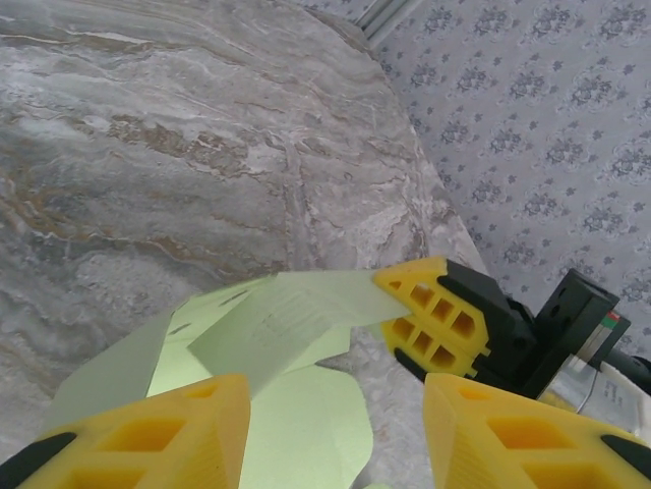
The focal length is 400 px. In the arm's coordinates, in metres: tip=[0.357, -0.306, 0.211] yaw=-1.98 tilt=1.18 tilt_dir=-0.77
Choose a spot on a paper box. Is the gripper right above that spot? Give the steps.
Paper box: pixel (294, 325)
Where the gripper would land: (104, 459)
Offset right in the image ~ 0.011 m
Offset up in the image ~ 0.032 m
Image right, in the arm's axes = (cos(yaw), sin(yaw)) = (cos(-1.98), sin(-1.98)) = (-0.398, -0.917)
Image up, in the arm's axes = (-sin(yaw), cos(yaw)) = (0.917, -0.398)
Move = offset right * image right + offset up * image up = 0.011 * (-0.398, -0.917) + 0.032 * (0.917, -0.398) = (0.025, -0.023) m
Goal = tip + move = (0.357, -0.306) + (0.025, -0.023) = (0.382, -0.329) m
Distance to move = sqrt(0.025**2 + (-0.023)**2) = 0.034 m
Lined up (within 0.02 m)? 0.034 >= 0.02, so no
